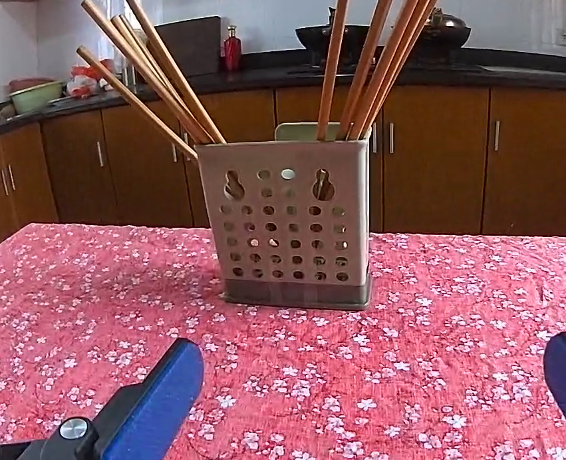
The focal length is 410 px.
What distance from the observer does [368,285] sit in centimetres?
34.7

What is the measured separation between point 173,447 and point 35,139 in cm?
186.5

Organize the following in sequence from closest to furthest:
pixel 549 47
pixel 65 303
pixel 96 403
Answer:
1. pixel 96 403
2. pixel 65 303
3. pixel 549 47

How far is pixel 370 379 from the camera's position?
10.23 inches

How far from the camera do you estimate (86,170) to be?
5.530 ft

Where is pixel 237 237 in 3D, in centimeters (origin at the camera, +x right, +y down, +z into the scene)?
(-3.8, 0.6, 33.9)

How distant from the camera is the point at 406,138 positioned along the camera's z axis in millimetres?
1362

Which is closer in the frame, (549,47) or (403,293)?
(403,293)

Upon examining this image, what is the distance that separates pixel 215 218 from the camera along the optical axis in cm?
33.5

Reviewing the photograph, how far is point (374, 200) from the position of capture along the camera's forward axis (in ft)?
4.870

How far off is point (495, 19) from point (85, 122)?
6.311 feet

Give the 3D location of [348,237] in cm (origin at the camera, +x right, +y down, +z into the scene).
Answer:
(5.0, 0.6, 31.2)

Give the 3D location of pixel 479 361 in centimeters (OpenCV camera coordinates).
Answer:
(13.5, 9.5, 25.5)

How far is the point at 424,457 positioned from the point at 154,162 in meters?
1.574

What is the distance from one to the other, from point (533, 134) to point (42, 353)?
1.520 metres

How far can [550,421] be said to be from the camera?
7.56 inches

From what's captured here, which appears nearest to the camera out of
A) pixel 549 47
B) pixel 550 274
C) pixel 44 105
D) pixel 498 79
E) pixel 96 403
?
pixel 96 403

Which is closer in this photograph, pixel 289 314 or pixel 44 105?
pixel 289 314

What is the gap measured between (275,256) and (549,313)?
0.238m

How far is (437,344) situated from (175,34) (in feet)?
6.646

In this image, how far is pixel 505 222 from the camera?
4.623ft

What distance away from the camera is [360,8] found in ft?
5.582

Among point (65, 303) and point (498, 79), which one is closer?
point (65, 303)
